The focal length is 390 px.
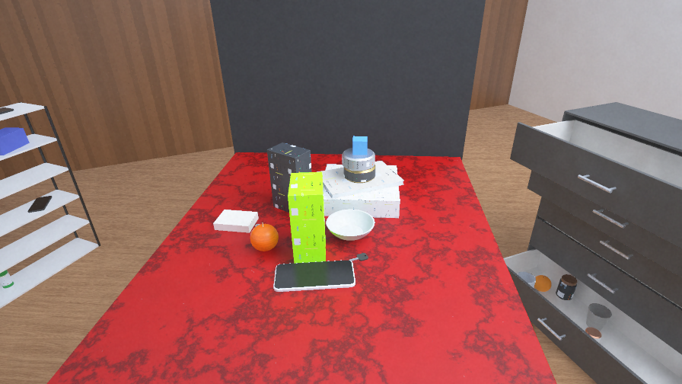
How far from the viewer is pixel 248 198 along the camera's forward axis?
1084 millimetres

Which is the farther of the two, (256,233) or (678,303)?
(678,303)

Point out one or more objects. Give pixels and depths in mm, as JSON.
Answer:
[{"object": "box", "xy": [307, 216], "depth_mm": 774}, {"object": "phone", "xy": [313, 276], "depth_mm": 787}, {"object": "can", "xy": [358, 161], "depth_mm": 978}]

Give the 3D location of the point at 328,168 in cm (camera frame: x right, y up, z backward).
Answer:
(-3.6, 6.7, -112.3)

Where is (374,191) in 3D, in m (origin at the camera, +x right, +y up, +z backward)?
(0.087, 0.001, -1.001)

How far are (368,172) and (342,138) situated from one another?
0.35 metres

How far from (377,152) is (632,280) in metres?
1.06

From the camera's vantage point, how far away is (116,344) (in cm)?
65.9

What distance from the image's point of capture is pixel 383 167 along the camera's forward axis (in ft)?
3.60

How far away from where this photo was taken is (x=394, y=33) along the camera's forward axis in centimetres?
114.9

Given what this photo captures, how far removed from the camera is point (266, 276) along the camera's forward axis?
0.80m

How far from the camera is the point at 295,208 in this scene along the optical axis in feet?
2.50

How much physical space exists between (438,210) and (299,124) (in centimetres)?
56.5

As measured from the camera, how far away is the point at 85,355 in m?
0.64

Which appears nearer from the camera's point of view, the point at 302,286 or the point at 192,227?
the point at 302,286

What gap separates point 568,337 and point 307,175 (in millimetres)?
1306

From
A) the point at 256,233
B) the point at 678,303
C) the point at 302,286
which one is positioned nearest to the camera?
the point at 302,286

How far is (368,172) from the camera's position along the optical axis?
3.285ft
